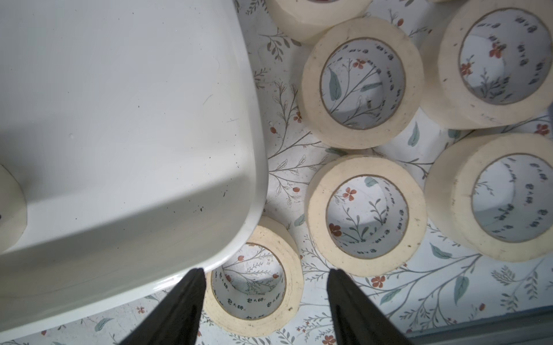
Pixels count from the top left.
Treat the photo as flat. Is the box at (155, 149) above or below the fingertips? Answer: Above
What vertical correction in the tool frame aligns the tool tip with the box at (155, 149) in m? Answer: Up by 0.002 metres
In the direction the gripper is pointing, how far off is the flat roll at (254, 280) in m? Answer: 0.098 metres
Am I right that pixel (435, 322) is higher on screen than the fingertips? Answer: No
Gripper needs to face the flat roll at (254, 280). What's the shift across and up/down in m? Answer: Left by 0.020 metres, down by 0.138 metres
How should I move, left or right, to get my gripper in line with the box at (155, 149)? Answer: Left
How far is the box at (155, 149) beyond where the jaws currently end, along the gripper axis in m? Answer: 0.159 metres
